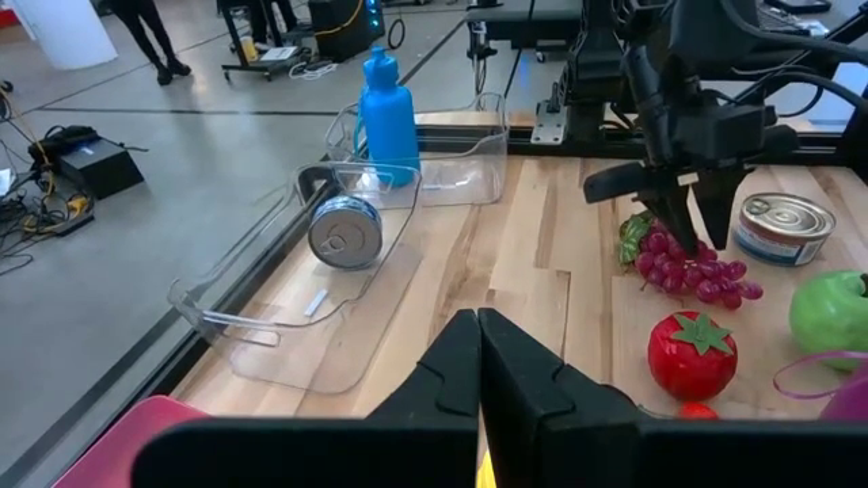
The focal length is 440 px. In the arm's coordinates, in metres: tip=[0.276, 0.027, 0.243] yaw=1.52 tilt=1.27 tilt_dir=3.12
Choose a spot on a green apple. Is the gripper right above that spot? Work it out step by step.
Green apple: pixel (830, 300)
Where the gripper would land: below the picture
Offset right in the picture: about 0.292 m
Offset up in the picture: about 0.181 m
Picture right, in the arm's axes = (cos(yaw), sin(yaw)) = (cos(1.52), sin(1.52)) = (0.051, 0.999)
Picture up, in the arm's axes = (-sin(yaw), cos(yaw)) = (-0.999, 0.051)
Move = offset right * picture right + offset up * picture up = 0.292 * (0.051, 0.999) + 0.181 * (-0.999, 0.051) = (-0.166, 0.301) m
Target = tip + move = (0.276, 0.027) + (-0.166, 0.301) = (0.110, 0.328) m
Distance to move = sqrt((-0.166)^2 + 0.301^2) = 0.344 m
Lined up (within 0.02 m)? 0.344 >= 0.02, so no
